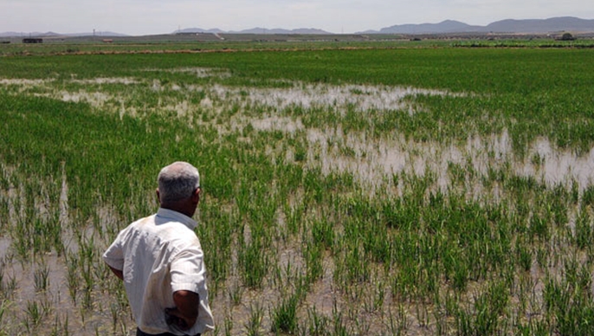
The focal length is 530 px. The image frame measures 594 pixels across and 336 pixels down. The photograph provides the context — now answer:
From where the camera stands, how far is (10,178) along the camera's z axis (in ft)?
23.3

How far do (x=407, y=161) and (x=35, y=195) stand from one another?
534 cm

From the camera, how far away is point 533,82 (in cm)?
1914

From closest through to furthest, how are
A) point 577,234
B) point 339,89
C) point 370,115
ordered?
point 577,234
point 370,115
point 339,89

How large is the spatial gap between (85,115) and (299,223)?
876 centimetres

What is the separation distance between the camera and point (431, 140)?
32.1 ft

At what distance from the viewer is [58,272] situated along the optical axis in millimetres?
4419

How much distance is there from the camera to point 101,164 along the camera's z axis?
7.62 meters

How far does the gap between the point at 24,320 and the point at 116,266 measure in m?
1.70

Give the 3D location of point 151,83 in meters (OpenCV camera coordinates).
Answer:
(-5.91, -3.44, 21.48)

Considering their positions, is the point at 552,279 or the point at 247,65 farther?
the point at 247,65

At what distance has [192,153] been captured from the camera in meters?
8.28

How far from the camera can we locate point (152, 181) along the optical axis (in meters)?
6.90

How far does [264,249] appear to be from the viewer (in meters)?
4.84

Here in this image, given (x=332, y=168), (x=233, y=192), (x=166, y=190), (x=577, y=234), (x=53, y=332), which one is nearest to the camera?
(x=166, y=190)

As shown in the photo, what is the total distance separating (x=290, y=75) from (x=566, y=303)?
22.4m

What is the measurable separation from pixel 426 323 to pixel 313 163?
16.2ft

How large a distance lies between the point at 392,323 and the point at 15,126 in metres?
9.86

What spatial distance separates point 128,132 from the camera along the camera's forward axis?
33.2 feet

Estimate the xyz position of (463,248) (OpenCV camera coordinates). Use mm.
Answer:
(1446, 703, 4595)

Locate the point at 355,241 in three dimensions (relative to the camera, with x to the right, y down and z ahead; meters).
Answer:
(0.52, 0.66, 4.73)

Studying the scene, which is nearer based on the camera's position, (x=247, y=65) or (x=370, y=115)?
(x=370, y=115)

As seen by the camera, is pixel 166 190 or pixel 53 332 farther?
pixel 53 332
